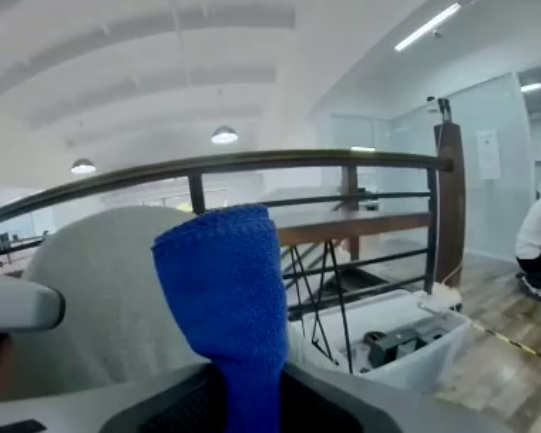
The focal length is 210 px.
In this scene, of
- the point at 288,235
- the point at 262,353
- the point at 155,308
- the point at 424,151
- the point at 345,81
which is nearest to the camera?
the point at 262,353

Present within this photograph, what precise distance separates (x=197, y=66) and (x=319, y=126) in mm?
2573

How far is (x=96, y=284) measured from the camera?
7.99 inches

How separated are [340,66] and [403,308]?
253.1 cm

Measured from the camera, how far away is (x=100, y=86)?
10.935 feet

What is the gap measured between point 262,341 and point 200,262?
44 millimetres

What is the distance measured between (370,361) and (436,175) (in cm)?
118.4

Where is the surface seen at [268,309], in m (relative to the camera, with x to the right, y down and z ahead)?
(-0.001, 0.041, 0.089)

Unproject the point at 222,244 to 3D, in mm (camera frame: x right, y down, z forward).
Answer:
(-20, 11, 89)

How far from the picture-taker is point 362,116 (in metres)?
3.973

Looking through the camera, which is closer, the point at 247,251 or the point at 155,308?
the point at 247,251

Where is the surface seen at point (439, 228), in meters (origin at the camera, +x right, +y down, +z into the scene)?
(1.129, 0.038, 1.276)

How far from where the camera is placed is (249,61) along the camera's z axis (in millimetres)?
3939

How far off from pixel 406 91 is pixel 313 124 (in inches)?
71.61

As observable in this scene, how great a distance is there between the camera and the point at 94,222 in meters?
0.221

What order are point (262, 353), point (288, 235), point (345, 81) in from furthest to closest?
point (345, 81) → point (288, 235) → point (262, 353)

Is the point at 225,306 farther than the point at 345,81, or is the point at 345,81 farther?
the point at 345,81

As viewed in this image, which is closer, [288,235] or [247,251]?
[247,251]

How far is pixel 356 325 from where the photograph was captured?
1.033 meters

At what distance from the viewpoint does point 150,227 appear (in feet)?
0.762

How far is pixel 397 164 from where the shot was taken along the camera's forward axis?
1.154 m

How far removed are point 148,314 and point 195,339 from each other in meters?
0.176

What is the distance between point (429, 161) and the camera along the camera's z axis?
3.977ft
